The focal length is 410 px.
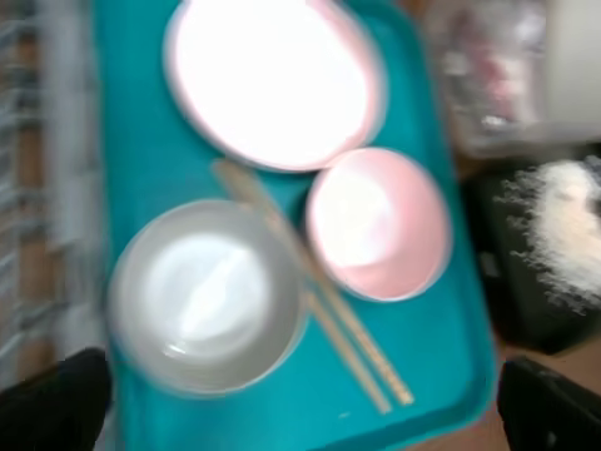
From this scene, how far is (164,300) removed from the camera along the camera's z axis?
275 mm

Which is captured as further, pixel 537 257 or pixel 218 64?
pixel 537 257

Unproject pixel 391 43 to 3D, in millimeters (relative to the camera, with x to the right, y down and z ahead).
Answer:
(95, -190, 422)

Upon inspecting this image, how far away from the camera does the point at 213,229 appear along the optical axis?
0.287 meters

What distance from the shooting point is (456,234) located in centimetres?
38.2

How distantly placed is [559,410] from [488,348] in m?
0.318

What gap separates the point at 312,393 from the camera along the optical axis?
0.308m

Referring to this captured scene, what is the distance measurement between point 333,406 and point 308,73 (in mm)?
285

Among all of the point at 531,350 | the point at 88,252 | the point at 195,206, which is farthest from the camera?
the point at 531,350

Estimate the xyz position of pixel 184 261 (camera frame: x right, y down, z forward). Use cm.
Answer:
(-8.0, 2.5, 28.3)

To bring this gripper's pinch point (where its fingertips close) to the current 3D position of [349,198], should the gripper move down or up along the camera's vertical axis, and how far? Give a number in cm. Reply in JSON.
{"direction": "up", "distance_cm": 5.6}

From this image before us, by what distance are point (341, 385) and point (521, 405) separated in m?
0.248

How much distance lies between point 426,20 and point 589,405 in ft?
1.513

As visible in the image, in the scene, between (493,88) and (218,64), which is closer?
(218,64)

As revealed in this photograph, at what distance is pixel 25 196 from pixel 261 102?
0.187m

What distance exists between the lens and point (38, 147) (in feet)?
0.920

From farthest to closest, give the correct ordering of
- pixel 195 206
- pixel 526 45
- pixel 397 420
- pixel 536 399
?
1. pixel 526 45
2. pixel 397 420
3. pixel 195 206
4. pixel 536 399

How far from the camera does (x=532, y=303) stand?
40.7 cm

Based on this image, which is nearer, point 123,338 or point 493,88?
point 123,338

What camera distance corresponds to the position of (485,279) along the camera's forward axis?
37.9 cm

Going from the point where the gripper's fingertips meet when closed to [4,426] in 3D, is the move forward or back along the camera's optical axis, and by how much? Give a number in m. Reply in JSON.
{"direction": "back", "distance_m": 0.032}

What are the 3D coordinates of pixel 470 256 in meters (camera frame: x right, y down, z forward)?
(0.159, 0.029, 0.378)

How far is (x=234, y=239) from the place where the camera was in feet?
0.969

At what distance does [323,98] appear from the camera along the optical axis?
1.212 ft

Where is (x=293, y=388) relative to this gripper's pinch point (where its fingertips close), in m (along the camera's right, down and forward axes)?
(-0.006, 0.088, 0.209)

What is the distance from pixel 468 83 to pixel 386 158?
0.170m

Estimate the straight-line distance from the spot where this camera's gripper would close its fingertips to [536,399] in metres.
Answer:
0.049
